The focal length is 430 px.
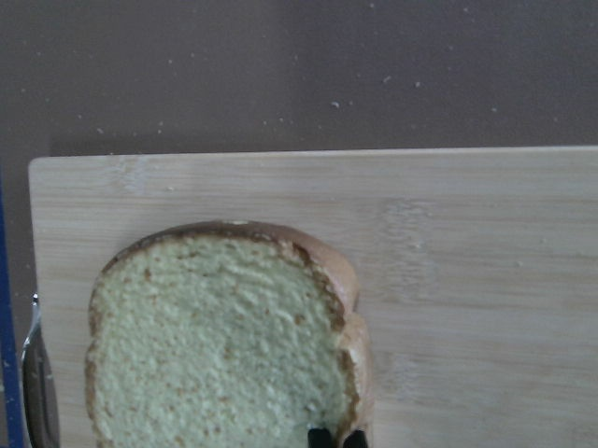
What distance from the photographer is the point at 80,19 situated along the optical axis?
196 mm

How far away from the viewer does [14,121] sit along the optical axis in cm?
21.1

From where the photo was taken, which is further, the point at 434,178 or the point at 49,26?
the point at 49,26

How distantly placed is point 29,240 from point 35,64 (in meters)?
0.09

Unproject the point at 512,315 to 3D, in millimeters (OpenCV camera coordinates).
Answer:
(74, 32, 150)

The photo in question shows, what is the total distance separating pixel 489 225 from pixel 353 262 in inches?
1.93

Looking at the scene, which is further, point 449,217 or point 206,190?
point 206,190

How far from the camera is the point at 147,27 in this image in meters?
0.19

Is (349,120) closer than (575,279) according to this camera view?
No

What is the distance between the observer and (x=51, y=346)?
7.91 inches

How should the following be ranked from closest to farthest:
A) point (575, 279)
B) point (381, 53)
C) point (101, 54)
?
point (575, 279)
point (381, 53)
point (101, 54)

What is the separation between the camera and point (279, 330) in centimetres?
15.0

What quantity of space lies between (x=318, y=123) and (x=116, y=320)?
11.0 centimetres

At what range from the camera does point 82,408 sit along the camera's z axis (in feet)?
0.68

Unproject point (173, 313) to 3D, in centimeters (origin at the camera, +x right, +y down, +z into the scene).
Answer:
(-4.7, 3.4, 16.0)

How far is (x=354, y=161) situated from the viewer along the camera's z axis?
0.16m

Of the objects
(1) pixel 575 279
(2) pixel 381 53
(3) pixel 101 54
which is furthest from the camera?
(3) pixel 101 54

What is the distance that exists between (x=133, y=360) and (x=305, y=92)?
125mm

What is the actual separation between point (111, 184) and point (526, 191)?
0.16m

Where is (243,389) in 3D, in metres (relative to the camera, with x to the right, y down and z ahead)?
(-0.021, 0.061, 0.156)

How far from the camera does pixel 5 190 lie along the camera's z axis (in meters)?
0.22

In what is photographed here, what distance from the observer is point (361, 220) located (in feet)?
0.52

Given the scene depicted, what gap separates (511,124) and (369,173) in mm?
54
